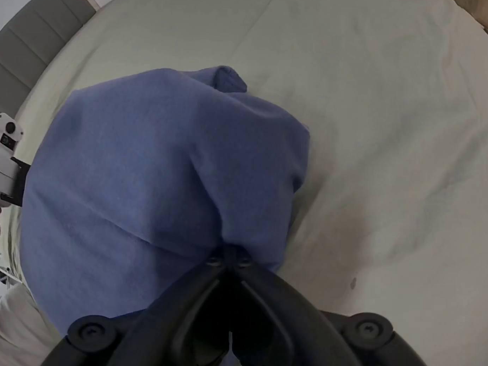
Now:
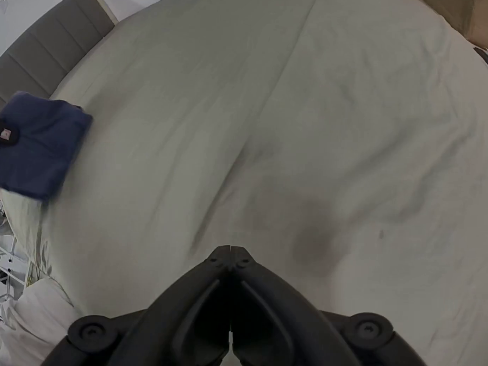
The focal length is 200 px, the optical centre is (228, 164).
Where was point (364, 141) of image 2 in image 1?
[349, 133]
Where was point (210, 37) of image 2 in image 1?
[170, 13]
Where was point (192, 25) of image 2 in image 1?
[158, 2]
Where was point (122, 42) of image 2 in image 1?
[95, 29]
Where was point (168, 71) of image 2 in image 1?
[120, 55]
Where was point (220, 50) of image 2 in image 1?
[176, 25]
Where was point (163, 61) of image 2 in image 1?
[120, 45]
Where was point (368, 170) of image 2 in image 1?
[351, 181]
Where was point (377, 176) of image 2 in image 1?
[366, 192]
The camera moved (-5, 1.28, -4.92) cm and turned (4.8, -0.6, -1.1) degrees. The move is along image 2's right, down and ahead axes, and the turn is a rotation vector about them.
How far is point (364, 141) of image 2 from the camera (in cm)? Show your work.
Same point in image 1: (349, 133)
Lens distortion: too large to triangulate
Estimated depth ≈ 15.0 cm
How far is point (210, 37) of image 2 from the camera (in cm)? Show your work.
Same point in image 1: (170, 13)
Lens distortion: too large to triangulate
Estimated depth ≈ 31.5 cm
